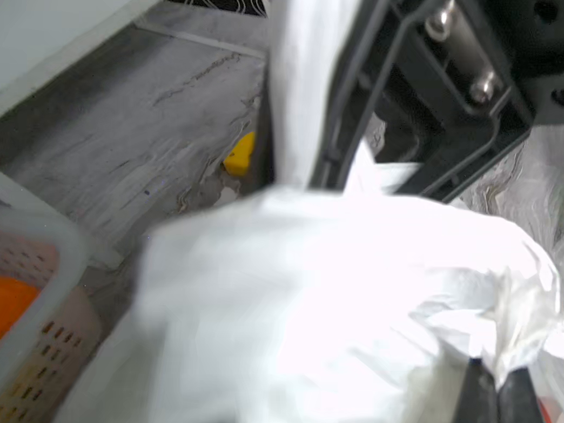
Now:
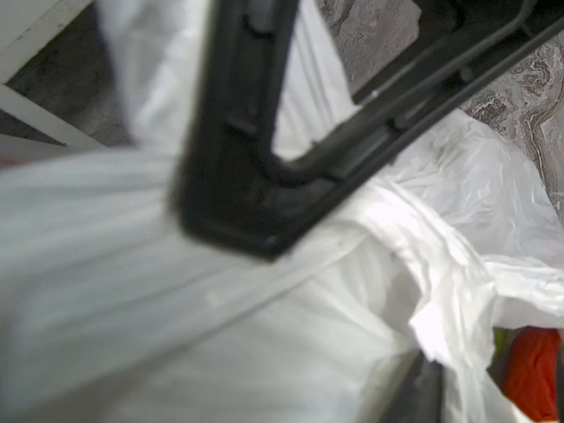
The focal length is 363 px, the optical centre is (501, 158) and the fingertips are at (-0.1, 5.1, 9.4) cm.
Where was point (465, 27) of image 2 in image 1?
[448, 145]
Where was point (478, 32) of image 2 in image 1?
[462, 150]
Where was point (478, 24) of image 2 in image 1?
[460, 144]
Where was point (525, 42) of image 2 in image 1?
[494, 156]
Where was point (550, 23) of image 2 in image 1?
[509, 142]
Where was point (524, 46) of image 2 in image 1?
[493, 159]
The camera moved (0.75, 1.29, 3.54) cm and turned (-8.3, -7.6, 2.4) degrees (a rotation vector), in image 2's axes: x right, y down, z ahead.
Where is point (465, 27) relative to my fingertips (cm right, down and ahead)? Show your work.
Match in image 1: (448, 145)
Lens distortion: small, but non-square pixels can throw off triangulation
Depth ~ 8.0 cm
Right of the camera ~ -0.8 cm
Down from the camera ~ -2.7 cm
Offset = (right, down, depth) - fingertips = (-0.8, -2.7, 8.0) - (-0.1, 5.1, 9.4) = (-0.7, -7.8, -1.4) cm
Would closing now pinch that exact spot? no
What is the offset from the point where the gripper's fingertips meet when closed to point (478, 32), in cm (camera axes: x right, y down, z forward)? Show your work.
Match in image 1: (462, 150)
Lens distortion: small, but non-square pixels can throw off triangulation
Depth ~ 7.4 cm
Right of the camera ~ -0.5 cm
Down from the camera ~ -2.4 cm
Offset = (right, down, depth) - fingertips = (-0.5, -2.4, 7.4) - (-0.1, 5.1, 9.4) = (-0.4, -7.5, -2.0) cm
Would closing now pinch that exact spot? no
